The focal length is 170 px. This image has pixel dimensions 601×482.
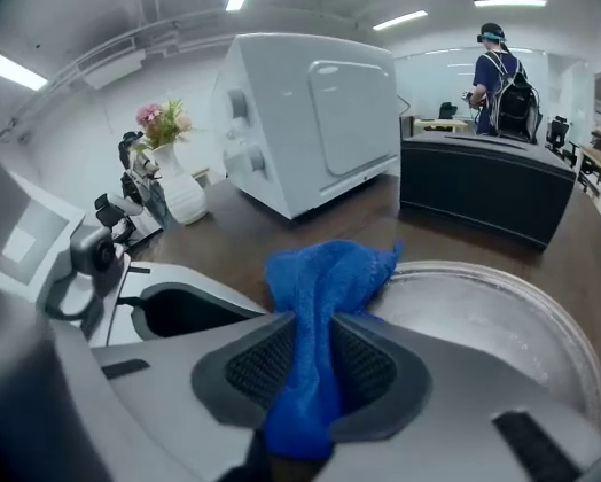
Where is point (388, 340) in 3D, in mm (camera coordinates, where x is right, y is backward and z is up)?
(38, -66, -45)

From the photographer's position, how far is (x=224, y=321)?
0.120 meters

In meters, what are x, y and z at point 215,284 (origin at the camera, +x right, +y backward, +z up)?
(-0.070, -0.134, -0.035)

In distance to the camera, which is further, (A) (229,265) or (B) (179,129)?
(B) (179,129)

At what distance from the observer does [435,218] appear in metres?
0.191

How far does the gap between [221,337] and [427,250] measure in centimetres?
19.5

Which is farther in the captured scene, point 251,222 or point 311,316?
point 251,222

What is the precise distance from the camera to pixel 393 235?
0.192 m

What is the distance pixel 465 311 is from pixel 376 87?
13.43 inches

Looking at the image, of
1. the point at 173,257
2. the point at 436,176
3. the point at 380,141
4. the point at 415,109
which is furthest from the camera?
the point at 415,109

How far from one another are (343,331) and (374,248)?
12.0 cm

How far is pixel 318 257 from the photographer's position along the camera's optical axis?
0.124 meters

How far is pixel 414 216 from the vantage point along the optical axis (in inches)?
8.16

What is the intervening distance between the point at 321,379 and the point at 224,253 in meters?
0.226

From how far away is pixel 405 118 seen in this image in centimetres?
275.2

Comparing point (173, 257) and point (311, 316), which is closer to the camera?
point (311, 316)

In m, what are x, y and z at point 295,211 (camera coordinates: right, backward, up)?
(-0.008, -0.242, 0.041)

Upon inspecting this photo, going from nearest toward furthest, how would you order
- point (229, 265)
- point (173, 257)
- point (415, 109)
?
1. point (229, 265)
2. point (173, 257)
3. point (415, 109)

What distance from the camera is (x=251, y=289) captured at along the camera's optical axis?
191 millimetres

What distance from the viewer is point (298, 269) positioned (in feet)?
0.407

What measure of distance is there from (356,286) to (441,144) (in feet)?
0.615

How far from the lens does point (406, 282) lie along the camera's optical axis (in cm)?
13.2

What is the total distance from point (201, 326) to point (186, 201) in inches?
14.82
